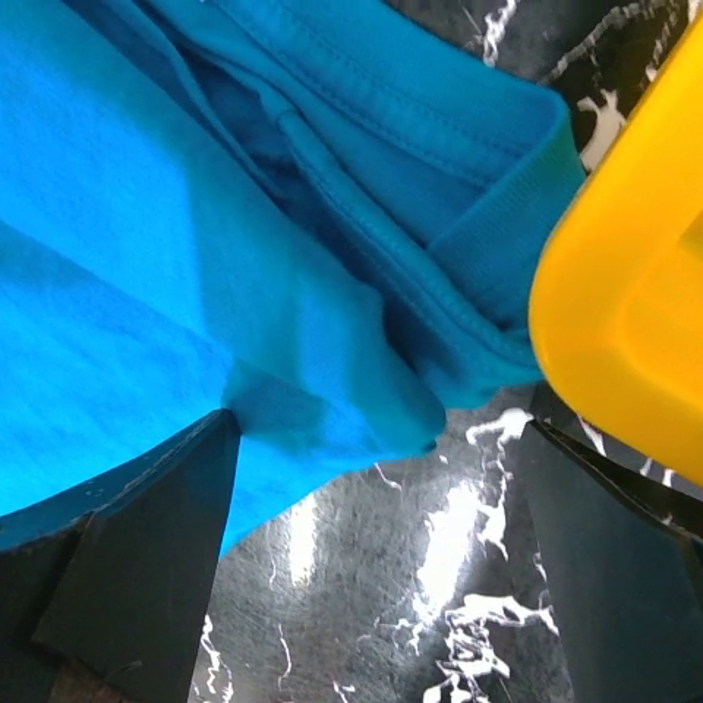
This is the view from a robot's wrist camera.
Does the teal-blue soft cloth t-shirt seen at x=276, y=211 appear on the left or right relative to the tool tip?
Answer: The answer is left.
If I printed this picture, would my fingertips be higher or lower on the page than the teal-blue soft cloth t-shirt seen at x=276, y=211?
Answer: The fingertips are lower in the picture.
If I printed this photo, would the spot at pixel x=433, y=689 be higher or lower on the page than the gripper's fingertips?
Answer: The spot at pixel x=433, y=689 is lower in the photo.
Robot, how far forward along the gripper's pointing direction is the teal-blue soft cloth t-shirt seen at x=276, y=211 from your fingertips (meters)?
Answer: Around 0.013 m forward.
